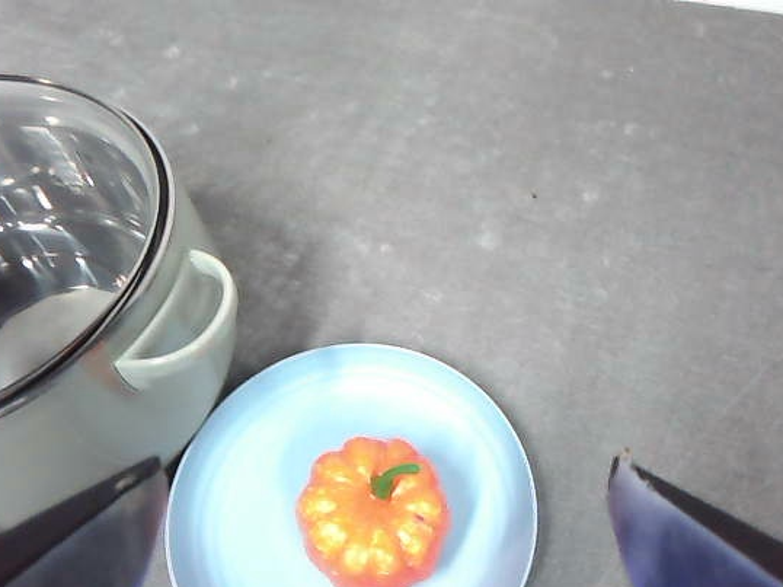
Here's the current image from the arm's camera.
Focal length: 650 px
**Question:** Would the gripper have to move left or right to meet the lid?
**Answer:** Left.

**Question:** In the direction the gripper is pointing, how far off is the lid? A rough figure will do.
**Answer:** 31 cm.

